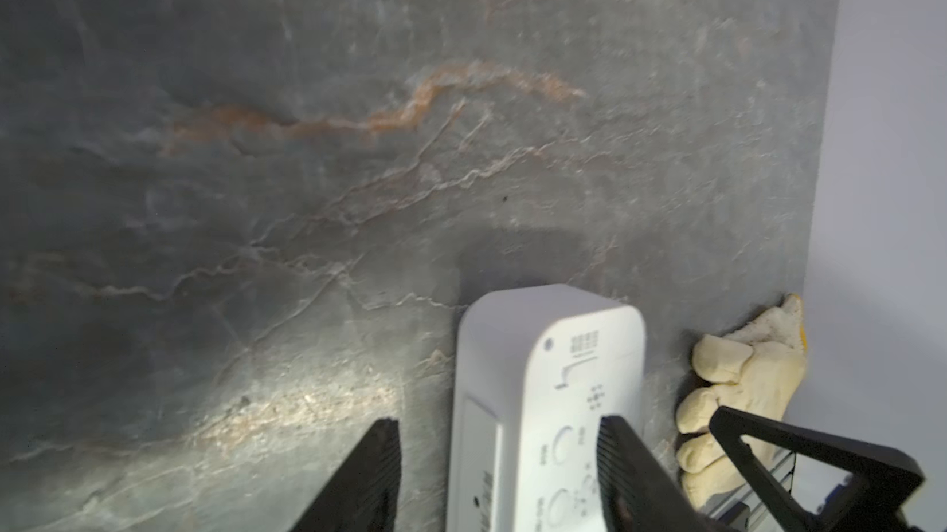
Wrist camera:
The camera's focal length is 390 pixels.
Q: L/R offset to the cream work glove located at (740, 378) from the tips? (in centimetres) Return JSON. Count right as positive.
A: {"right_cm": 22.2}
